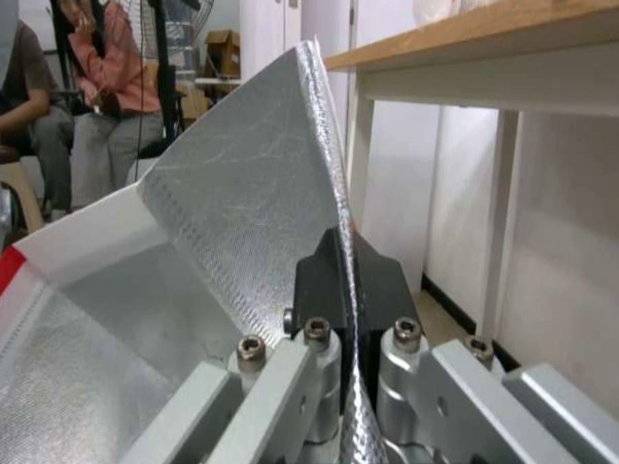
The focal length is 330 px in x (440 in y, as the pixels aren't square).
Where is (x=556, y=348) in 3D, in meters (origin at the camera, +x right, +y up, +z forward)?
(0.720, -0.254, 0.946)

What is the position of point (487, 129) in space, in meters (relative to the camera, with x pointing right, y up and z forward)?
(0.635, 0.274, 1.172)

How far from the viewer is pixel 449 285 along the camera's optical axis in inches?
55.99

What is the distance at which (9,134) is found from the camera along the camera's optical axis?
178.3cm

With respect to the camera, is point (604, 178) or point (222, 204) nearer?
point (222, 204)

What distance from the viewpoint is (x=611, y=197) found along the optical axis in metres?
0.793

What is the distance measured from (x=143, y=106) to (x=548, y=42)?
201.0 centimetres

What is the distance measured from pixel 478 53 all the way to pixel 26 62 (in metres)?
2.376

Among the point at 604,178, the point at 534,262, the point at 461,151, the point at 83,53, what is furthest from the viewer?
the point at 83,53

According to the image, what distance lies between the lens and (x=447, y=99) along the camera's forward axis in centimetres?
48.3

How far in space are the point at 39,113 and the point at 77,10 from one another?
0.560m

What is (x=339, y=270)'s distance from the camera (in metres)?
0.118

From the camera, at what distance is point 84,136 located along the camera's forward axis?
178.6 cm

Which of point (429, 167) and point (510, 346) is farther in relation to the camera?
point (429, 167)

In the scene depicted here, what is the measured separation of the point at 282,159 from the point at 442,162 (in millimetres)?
1389

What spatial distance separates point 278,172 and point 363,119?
70.8 cm

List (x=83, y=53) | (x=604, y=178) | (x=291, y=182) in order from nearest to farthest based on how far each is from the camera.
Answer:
(x=291, y=182) < (x=604, y=178) < (x=83, y=53)

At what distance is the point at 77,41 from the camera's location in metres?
1.673

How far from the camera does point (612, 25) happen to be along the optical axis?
22.2 centimetres

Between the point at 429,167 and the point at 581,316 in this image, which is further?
the point at 429,167

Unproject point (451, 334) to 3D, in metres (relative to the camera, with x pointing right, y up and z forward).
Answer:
(0.561, -0.303, 1.296)

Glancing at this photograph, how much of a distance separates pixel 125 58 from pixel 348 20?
1254 millimetres

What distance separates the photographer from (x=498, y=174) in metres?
0.991
